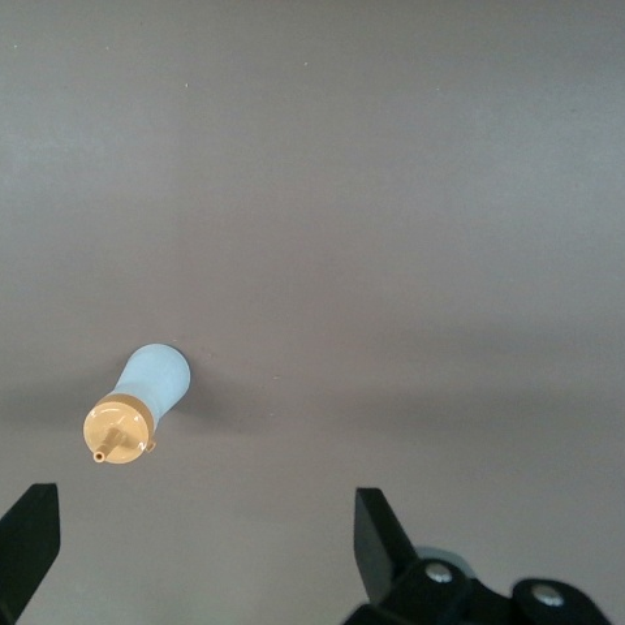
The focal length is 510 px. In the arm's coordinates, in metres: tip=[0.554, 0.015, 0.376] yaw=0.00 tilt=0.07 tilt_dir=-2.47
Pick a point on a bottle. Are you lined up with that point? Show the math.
Bottle: pixel (141, 406)
Going straight down, the gripper lands at: (250, 314)
Error right in the picture ≈ -0.083 m
Error up in the picture ≈ -0.052 m
Picture right, in the arm's axes = (cos(yaw), sin(yaw)) = (cos(0.00), sin(0.00)) = (1.000, 0.000)
Picture up, in the arm's axes = (-sin(yaw), cos(yaw)) = (0.000, 1.000)
Move = error right × picture right + error up × picture up = -0.083 × (1.000, 0.000) + (-0.052) × (0.000, 1.000) = (-0.083, -0.052) m
Goal = tip + move = (0.554, 0.015) + (-0.083, -0.052) = (0.471, -0.037) m
Distance to move = √((-0.083)² + (-0.052)²) = 0.098 m
Lined up (within 0.02 m)? 0.098 ≥ 0.02, so no
